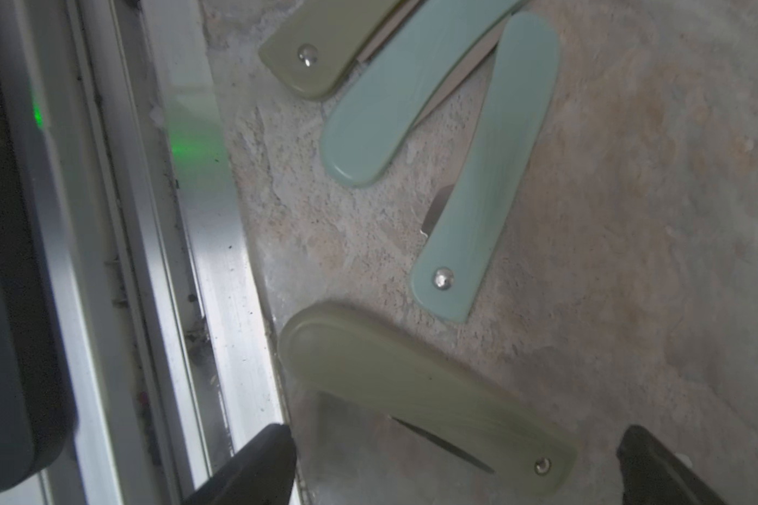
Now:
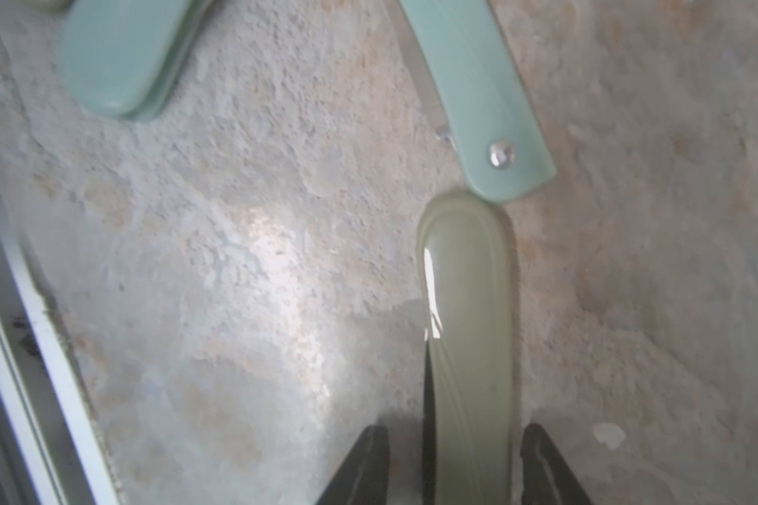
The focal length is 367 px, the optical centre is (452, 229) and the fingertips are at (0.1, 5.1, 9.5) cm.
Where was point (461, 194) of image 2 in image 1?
[591, 269]
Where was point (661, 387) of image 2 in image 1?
[718, 428]
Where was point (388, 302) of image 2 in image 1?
[530, 347]
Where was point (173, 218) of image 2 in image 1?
[376, 266]
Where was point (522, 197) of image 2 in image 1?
[631, 275]
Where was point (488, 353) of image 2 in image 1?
[599, 393]
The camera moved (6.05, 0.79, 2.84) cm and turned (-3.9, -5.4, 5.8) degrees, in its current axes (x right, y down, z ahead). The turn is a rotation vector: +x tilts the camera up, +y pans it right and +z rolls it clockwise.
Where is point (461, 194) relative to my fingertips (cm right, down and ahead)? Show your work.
Same point in image 1: (591, 269)
Lens distortion: small
With the camera's turn undone = (591, 269) rotated by (3.9, 5.4, -5.8) degrees = (634, 228)
Parallax in x = 634 − 461 = 173 px
Pixels from centre = 634 − 452 = 182 px
Depth = (focal length × move right − pixels from centre × move ahead) / parallax = (367 × 6.05 − 182 × 2.84) / 173 = (2220.35 − 516.88) / 173 = 1703.47 / 173 = 9.8 cm
Right of the camera = (x − centre x) × depth / focal length = (461 − 452) × 9.8 / 367 = 0.2 cm
Down from the camera = (y − centre y) × depth / focal length = (194 − 229) × 9.8 / 367 = -0.9 cm
Offset = (right, down, depth) − fingertips = (0.2, -0.9, 9.8) − (0.1, 5.1, 9.5) = (0.1, -6.0, 0.3) cm
Between the fingers? no
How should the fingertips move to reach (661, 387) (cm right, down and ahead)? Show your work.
Same point in image 1: (718, 428)
Lens distortion: small
With the camera's turn undone = (718, 428) rotated by (3.9, 5.4, -5.8) degrees = (784, 380)
Parallax in x = 784 − 661 = 123 px
Pixels from centre = 784 − 452 = 332 px
Depth = (focal length × move right − pixels from centre × move ahead) / parallax = (367 × 6.05 − 332 × 2.84) / 123 = (2220.35 − 942.88) / 123 = 1277.47 / 123 = 10.4 cm
Right of the camera ≈ 6.0 cm
Down from the camera ≈ 4.2 cm
Offset = (right, down, depth) − fingertips = (6.0, 4.2, 10.4) − (0.1, 5.1, 9.5) = (5.9, -0.9, 0.9) cm
Between the fingers? no
